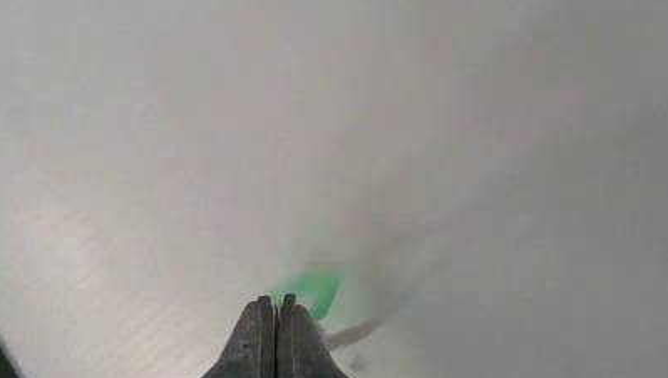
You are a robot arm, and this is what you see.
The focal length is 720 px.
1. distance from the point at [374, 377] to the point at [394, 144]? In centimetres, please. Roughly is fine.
Approximately 7 centimetres
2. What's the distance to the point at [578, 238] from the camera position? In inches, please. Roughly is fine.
Approximately 8 inches
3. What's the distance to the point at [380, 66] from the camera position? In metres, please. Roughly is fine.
Approximately 0.21 metres
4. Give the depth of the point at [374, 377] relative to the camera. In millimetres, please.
Approximately 200 millimetres
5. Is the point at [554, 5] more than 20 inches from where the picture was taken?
No
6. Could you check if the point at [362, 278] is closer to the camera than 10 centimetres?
No
